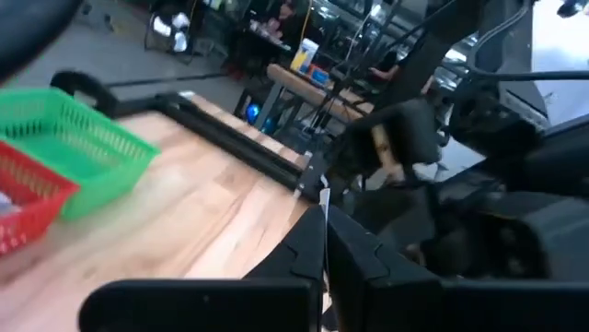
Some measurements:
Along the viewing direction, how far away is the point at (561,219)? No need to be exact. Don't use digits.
Fourteen centimetres

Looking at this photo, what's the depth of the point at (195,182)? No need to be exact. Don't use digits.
Forty-three centimetres

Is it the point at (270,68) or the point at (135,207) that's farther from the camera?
The point at (270,68)

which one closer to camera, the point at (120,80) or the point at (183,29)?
The point at (120,80)

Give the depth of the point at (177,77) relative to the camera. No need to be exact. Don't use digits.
Three hundred twenty-nine centimetres

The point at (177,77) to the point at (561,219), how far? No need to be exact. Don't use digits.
Three hundred sixty-two centimetres

